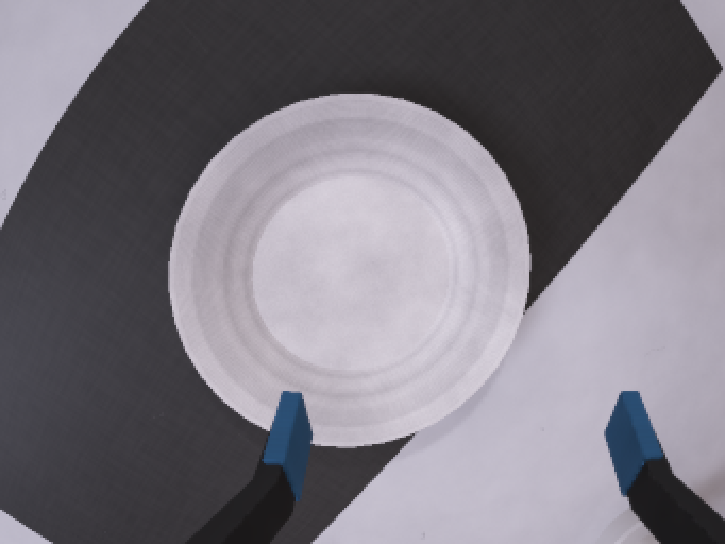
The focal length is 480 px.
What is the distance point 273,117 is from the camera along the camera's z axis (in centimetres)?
20.2

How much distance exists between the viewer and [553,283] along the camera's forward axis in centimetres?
26.5

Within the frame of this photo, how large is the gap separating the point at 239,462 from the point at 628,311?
265 millimetres

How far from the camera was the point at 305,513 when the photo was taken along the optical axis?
27.8cm

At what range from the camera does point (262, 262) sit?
233 millimetres

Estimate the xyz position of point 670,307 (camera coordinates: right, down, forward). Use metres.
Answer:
(0.214, 0.021, 0.283)

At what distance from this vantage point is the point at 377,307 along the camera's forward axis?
24.7 cm

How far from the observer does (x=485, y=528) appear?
1.008 feet

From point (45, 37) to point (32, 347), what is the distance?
166mm

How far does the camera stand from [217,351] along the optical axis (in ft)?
0.75

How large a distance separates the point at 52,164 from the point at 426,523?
32.0 cm

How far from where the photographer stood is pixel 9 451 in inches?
9.41

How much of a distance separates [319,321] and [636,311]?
8.12 inches

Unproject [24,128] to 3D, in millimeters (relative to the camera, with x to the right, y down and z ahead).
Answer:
(-179, -78, 202)
